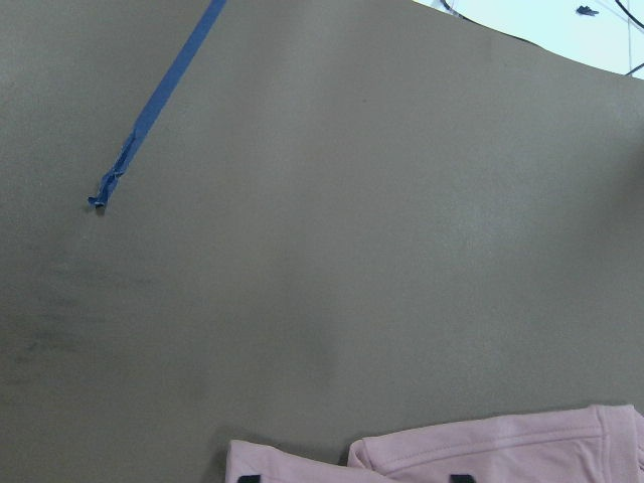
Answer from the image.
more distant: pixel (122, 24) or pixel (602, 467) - Pixel (122, 24).
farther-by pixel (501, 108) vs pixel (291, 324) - 9 cm.
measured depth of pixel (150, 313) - 24 cm.
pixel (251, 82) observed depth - 31 cm.
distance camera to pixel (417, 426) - 24 cm.
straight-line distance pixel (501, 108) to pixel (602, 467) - 24 cm.
